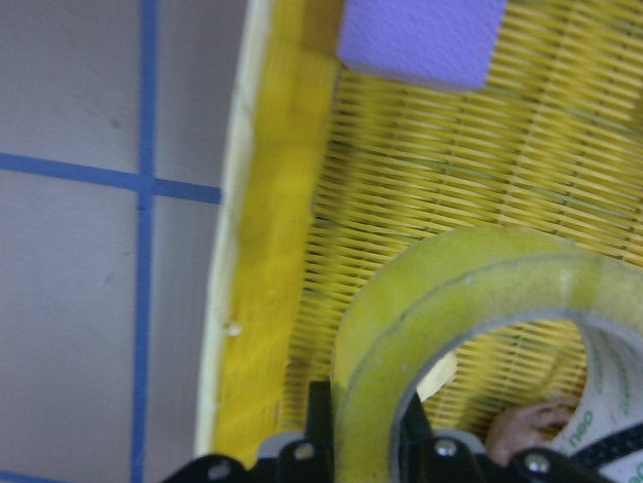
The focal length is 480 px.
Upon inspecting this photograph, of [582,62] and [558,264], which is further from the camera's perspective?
[582,62]

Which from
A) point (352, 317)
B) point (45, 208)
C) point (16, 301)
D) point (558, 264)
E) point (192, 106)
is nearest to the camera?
point (558, 264)

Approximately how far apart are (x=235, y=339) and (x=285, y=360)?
0.06 m

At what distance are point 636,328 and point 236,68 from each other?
0.22 m

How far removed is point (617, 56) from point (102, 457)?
16.18 inches

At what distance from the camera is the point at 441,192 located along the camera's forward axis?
26.8 centimetres

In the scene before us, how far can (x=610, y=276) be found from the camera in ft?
0.38

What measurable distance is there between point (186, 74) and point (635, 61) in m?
0.24

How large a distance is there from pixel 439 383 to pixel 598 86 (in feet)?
0.62

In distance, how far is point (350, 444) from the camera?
0.12m

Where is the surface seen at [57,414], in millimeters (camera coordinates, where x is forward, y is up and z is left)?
(335, -122, 186)

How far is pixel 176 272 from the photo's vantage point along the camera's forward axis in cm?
29.7

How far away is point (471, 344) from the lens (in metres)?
0.29

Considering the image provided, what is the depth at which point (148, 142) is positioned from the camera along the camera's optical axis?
0.28 m

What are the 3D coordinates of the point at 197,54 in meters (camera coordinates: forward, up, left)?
(0.259, 0.101, 0.067)

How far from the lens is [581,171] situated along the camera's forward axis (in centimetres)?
26.0

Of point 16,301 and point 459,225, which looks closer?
point 459,225

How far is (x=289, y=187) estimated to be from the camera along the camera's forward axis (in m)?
0.24

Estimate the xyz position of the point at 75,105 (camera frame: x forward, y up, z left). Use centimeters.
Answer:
(27.1, 7.7, 14.0)

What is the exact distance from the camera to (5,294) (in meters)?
0.31

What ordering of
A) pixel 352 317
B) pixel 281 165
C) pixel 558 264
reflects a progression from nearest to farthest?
pixel 558 264, pixel 352 317, pixel 281 165

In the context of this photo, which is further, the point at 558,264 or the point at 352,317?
the point at 352,317

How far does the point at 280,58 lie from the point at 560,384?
0.826ft
